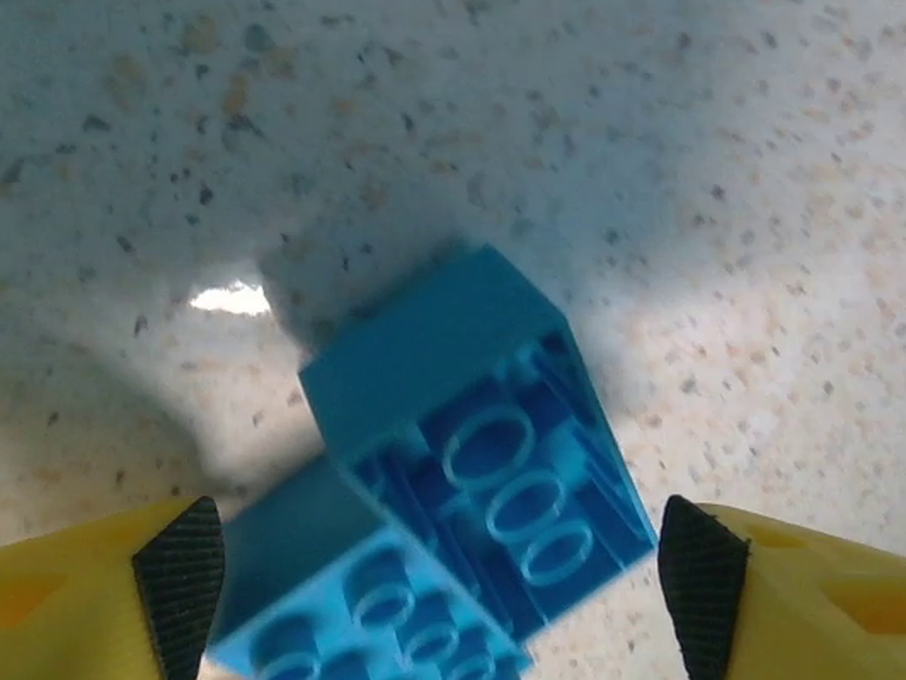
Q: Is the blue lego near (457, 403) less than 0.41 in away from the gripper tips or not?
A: No.
